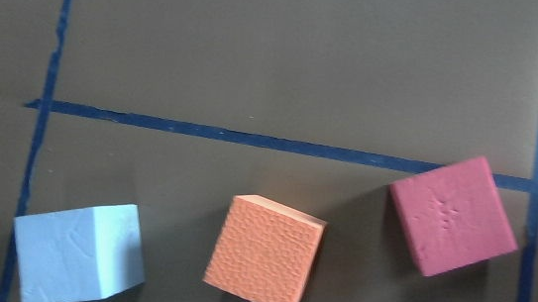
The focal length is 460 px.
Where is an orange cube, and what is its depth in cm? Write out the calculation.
Position in the image: (263, 256)
Edges: (220, 235), (309, 269)
Apparent size = √((309 − 220)² + (269 − 235)²) = 95 px
Actual size ≈ 6.2 cm
Depth = focal length × actual size ÷ apparent size = 460 × 6.2 ÷ 95 = 30.0 cm
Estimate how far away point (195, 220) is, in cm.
36.3
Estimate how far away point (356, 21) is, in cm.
36.6
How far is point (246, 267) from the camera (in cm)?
29.5
